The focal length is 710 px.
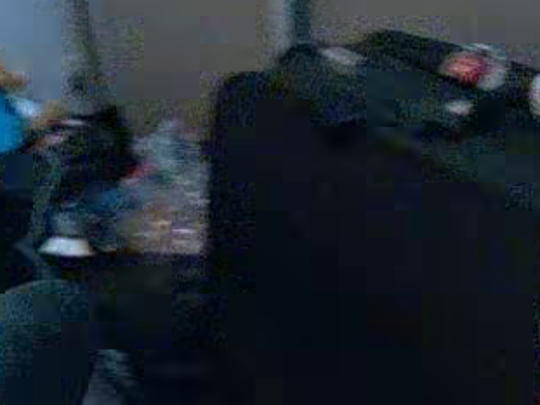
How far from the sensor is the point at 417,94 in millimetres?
582

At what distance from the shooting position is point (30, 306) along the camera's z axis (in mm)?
86

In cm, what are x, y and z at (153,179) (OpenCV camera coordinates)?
(-16.8, -3.0, 103.4)

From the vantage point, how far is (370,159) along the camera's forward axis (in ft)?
1.805

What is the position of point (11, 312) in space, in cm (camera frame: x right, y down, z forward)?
(-3.1, 1.3, 8.4)

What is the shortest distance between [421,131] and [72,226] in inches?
27.67

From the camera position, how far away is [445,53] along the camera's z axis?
0.647m

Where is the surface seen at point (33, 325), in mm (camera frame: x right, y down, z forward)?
(-28, 15, 82)

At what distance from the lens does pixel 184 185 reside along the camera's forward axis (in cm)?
100.1

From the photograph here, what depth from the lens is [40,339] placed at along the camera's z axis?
0.080 m

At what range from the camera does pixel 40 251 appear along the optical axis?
107.6 cm

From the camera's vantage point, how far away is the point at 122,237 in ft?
3.375

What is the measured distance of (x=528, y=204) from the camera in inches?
17.40
